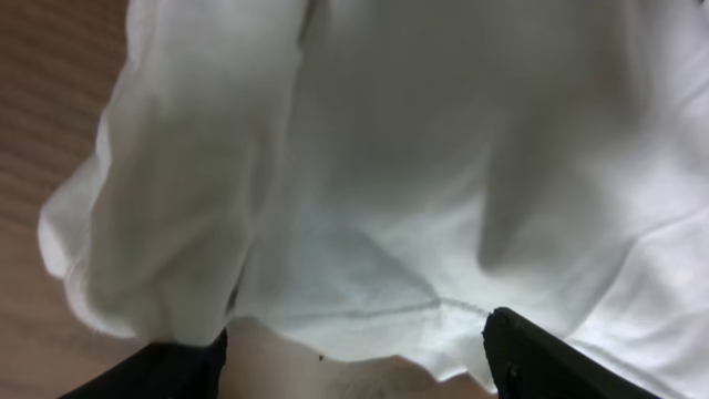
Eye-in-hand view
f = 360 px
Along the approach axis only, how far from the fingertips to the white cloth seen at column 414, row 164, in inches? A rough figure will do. Around 1 in to go.
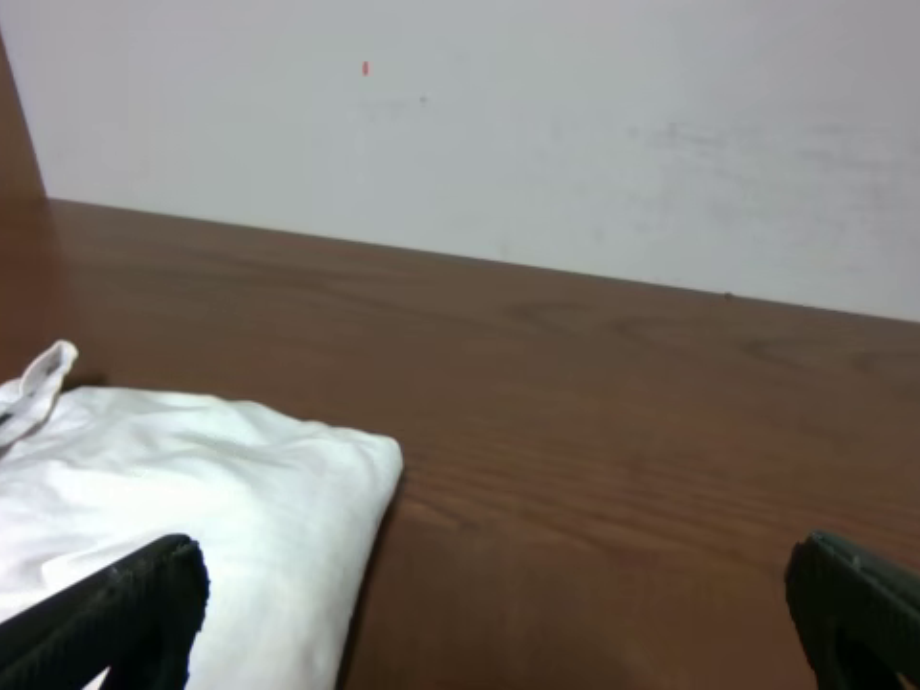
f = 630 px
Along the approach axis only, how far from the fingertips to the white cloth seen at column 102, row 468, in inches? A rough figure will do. Around 6 in to go.
